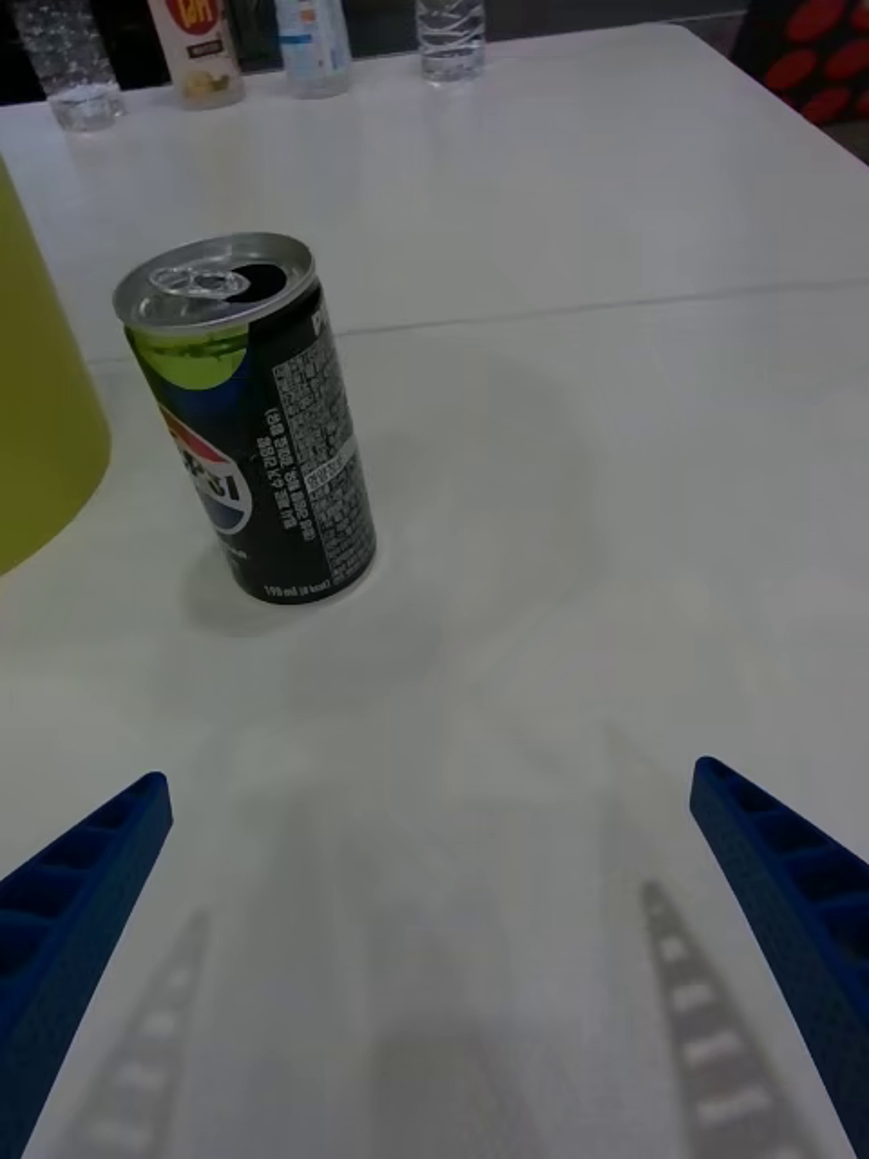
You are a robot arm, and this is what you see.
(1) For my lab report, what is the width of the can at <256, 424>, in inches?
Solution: Approximately 1.9 in
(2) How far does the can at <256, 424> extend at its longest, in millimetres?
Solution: Approximately 111 mm
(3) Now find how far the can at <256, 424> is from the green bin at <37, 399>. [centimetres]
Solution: Approximately 12.3 cm
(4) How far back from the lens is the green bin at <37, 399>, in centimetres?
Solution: Approximately 25.6 cm
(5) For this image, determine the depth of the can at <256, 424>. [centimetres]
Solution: Approximately 18.5 cm
